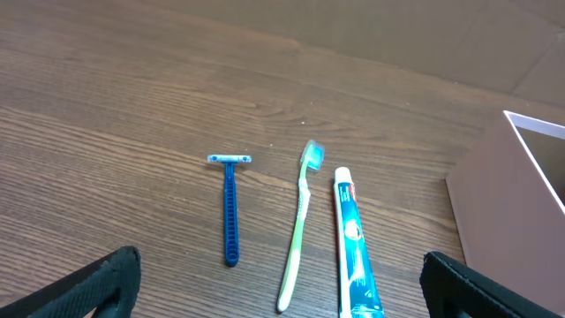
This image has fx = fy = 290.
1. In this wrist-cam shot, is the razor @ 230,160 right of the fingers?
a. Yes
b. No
b
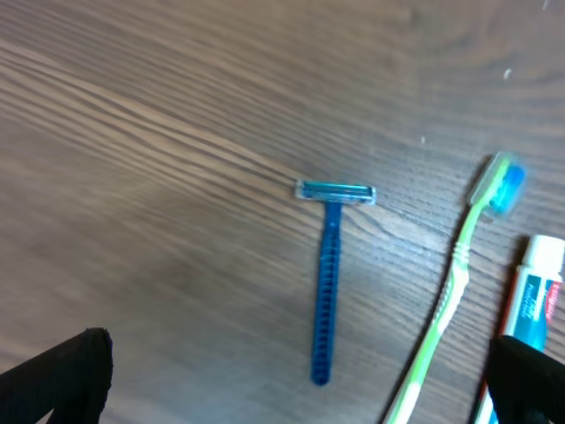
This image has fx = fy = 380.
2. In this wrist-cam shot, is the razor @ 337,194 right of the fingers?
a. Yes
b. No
a
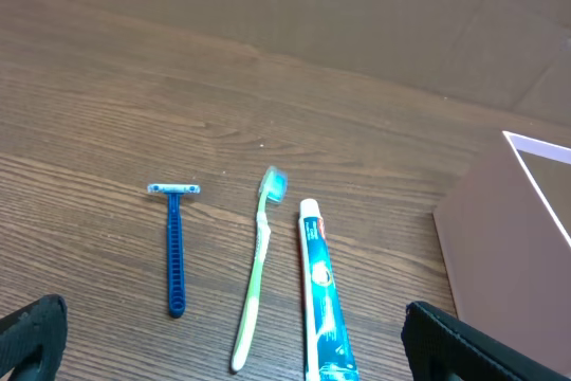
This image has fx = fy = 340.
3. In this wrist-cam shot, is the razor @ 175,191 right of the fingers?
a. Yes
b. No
b
